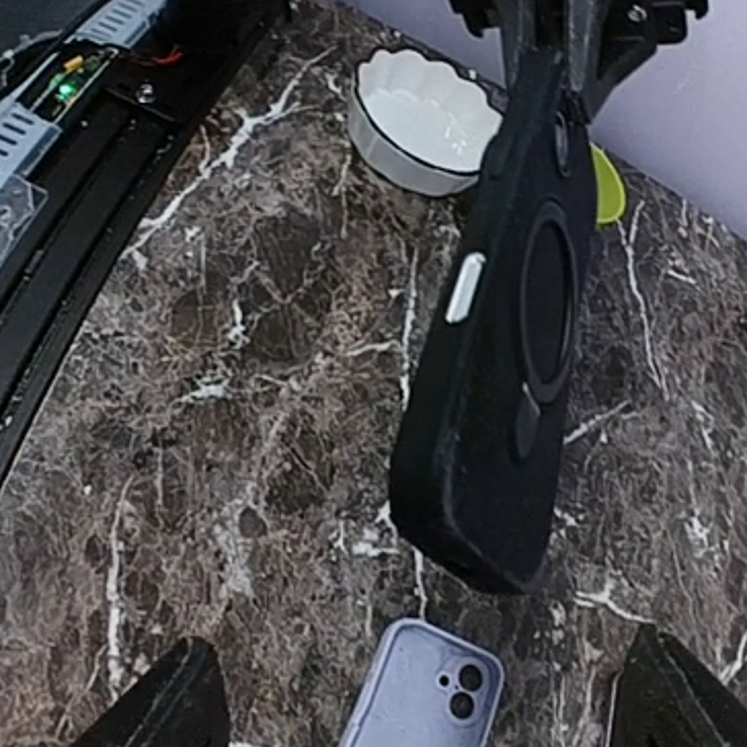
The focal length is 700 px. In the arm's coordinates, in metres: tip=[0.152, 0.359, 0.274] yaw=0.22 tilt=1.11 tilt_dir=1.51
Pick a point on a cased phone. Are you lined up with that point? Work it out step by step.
Cased phone: pixel (413, 741)
Where the gripper would land if lowered straight down: (159, 699)
Error right in the image ≈ 0.134 m
Error up in the image ≈ -0.012 m
Image right, in the arm's axes = (cos(yaw), sin(yaw)) = (cos(0.22), sin(0.22)) = (0.976, 0.218)
Image up, in the arm's axes = (-sin(yaw), cos(yaw)) = (-0.218, 0.976)
Move = error right * image right + error up * image up = 0.134 * (0.976, 0.218) + (-0.012) * (-0.218, 0.976) = (0.133, 0.018) m
Target = tip + move = (0.152, 0.359) + (0.133, 0.018) = (0.285, 0.377) m
Distance to move = sqrt(0.133^2 + 0.018^2) = 0.134 m
Lined up (within 0.02 m)? 0.134 >= 0.02, so no
